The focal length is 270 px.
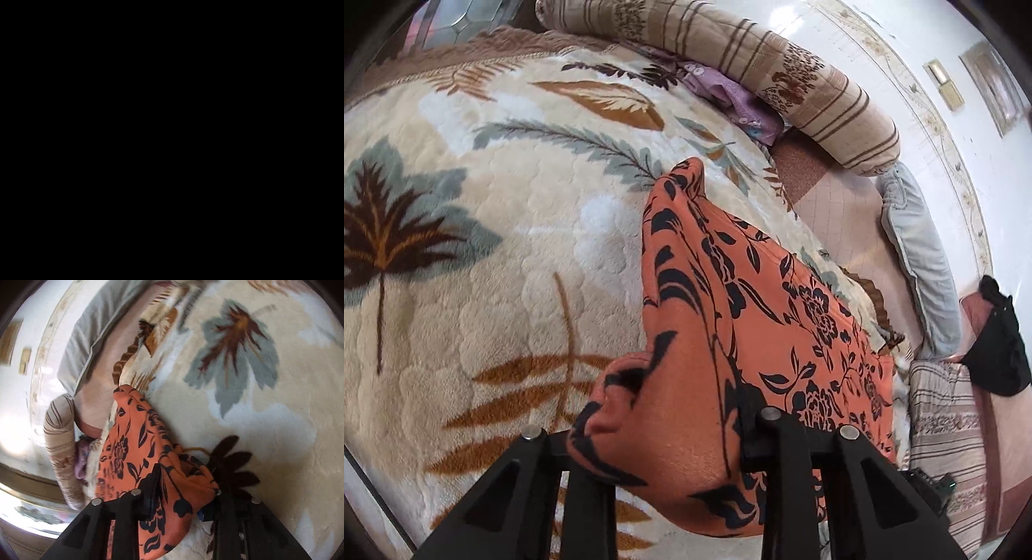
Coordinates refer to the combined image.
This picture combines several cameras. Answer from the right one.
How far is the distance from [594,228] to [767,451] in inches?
5.87

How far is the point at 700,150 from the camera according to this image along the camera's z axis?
0.312 metres

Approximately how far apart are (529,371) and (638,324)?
0.218ft

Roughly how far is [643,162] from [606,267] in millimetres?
127

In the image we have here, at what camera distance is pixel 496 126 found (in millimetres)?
131

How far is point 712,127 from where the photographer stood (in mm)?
373

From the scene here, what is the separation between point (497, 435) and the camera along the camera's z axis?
0.073 metres

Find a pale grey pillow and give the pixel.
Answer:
(920, 258)

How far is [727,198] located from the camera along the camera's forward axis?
0.930 ft

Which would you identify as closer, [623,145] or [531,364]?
[531,364]

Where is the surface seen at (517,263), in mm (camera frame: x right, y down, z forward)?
(-84, -16, 111)

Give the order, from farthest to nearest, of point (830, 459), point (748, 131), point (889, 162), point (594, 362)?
point (748, 131) → point (889, 162) → point (594, 362) → point (830, 459)

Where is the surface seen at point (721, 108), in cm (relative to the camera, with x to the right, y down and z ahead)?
(6.0, -32.9, 37.6)

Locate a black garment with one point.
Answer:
(1001, 349)

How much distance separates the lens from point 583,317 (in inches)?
4.95

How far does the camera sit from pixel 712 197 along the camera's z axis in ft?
0.869

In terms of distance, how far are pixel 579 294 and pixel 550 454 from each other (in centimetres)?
8.3

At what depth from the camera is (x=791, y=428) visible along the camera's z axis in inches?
2.87

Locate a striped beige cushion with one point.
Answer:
[941, 413]

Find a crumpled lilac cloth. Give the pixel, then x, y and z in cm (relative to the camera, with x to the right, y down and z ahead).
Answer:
(731, 99), at (7.2, -32.1, 33.9)

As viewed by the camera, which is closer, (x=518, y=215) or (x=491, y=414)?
(x=491, y=414)
